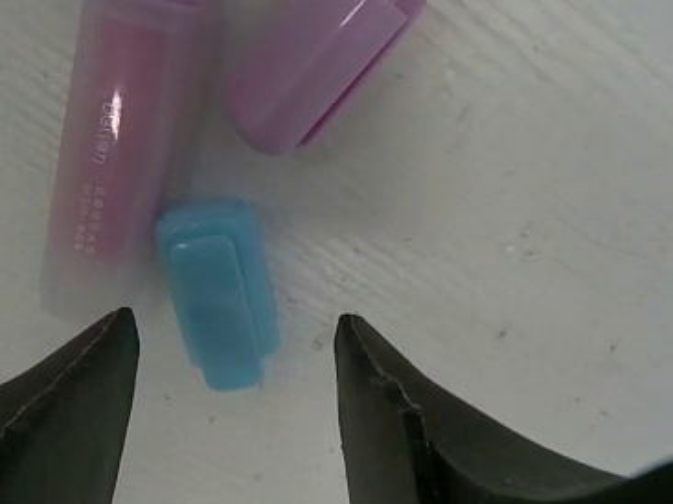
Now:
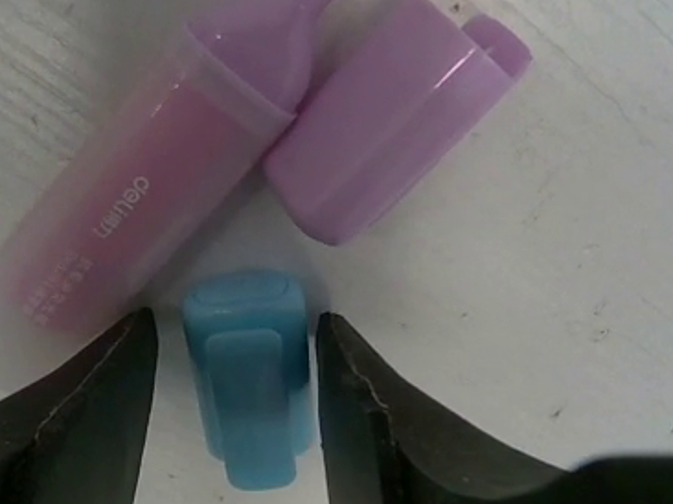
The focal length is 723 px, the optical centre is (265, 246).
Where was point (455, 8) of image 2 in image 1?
out of view
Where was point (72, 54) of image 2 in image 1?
[73, 20]
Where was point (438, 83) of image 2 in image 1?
[346, 20]
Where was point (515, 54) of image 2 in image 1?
[413, 0]
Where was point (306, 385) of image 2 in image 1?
[270, 294]
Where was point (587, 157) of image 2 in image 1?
[496, 92]
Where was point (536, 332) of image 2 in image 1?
[473, 254]
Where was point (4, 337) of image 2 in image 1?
[24, 264]
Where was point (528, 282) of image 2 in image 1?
[460, 207]
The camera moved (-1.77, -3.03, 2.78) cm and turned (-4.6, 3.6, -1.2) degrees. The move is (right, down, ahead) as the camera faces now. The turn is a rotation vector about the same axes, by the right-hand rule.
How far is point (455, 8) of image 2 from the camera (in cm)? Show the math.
In image 1: out of view, so can't triangulate
Depth by eye ≈ 12.1 cm
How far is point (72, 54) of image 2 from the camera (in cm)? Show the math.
In image 1: (73, 20)
Lens distortion: small
Without the rotation = (73, 20) rotated by (4.6, -3.6, 1.2) degrees = (23, -55)
Parallax in y = -55 - 54 = -109 px
Pixels from centre = -55 - 246 = -301 px
Depth = (focal length · move down - pixels from centre · move ahead) / parallax = (723 · (-3.03) - (-301) · 2.78) / (-109) = (-2190.69 - (-836.78)) / (-109) = -1353.91 / (-109) = 12.4 cm
